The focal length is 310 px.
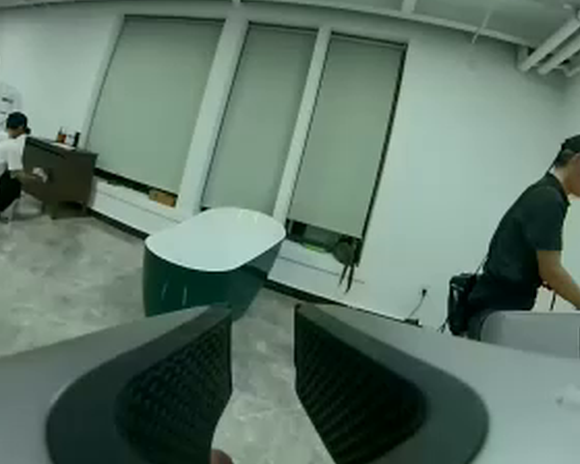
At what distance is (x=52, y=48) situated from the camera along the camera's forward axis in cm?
300.3

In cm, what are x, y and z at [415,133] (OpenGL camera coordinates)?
(109.8, 81.5, -252.1)

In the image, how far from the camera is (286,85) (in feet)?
8.992

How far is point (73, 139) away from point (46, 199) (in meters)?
0.734

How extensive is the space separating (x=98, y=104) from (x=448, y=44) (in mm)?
3843

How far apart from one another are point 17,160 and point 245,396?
2.646 m

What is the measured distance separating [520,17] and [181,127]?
11.165 feet

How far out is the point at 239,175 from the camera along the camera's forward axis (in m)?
2.940

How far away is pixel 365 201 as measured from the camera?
2.792 m

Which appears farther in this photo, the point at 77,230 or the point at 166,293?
the point at 77,230

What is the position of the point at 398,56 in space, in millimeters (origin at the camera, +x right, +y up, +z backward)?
(1049, 1584, -2534)

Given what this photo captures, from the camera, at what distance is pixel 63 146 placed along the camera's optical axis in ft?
8.689

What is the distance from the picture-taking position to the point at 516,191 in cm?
241.2

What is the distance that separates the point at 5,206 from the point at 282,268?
254.2 cm

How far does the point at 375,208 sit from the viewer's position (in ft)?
8.742

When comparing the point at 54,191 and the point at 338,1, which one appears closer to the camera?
the point at 338,1

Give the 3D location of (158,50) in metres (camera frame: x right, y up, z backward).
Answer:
(-1.468, 1.975, -2.887)

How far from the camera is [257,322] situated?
2221 millimetres

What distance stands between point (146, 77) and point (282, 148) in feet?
5.858

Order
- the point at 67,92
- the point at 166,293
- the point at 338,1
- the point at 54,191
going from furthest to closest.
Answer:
the point at 67,92
the point at 54,191
the point at 338,1
the point at 166,293

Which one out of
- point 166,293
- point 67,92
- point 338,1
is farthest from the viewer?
point 67,92

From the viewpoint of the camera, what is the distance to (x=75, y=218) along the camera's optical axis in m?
2.909

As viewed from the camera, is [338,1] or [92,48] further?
[92,48]
